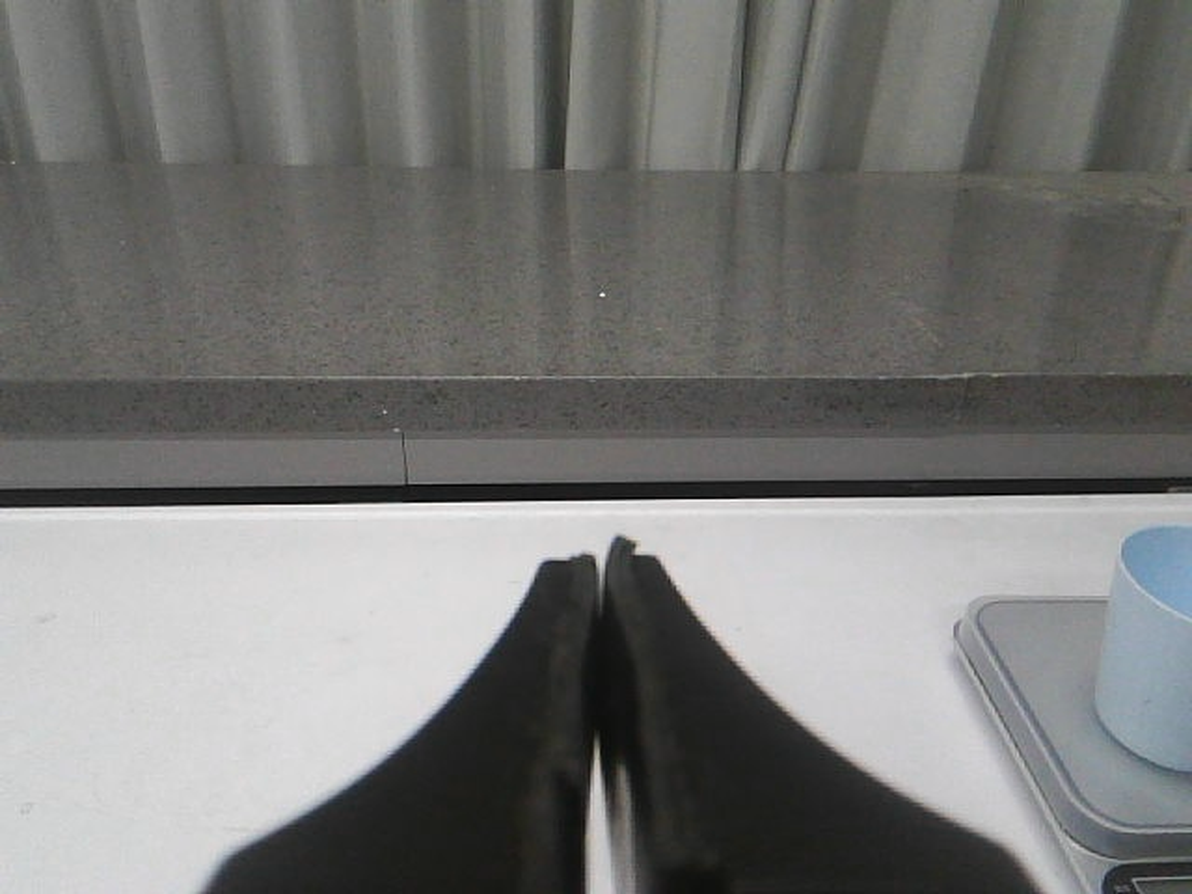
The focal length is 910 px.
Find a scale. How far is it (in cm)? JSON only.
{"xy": [1120, 811], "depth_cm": 36.7}
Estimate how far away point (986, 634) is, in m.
0.461
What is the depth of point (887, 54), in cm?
116.5
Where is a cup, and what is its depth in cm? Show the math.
Position in the image: (1144, 675)
Endpoints: (1143, 529), (1143, 757)
Apparent size = 757 - 529 = 228 px
True size ≈ 9.5 cm
Depth = focal length × true size / apparent size = 910 × 9.5 / 228 = 37.9 cm
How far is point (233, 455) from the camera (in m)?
0.611
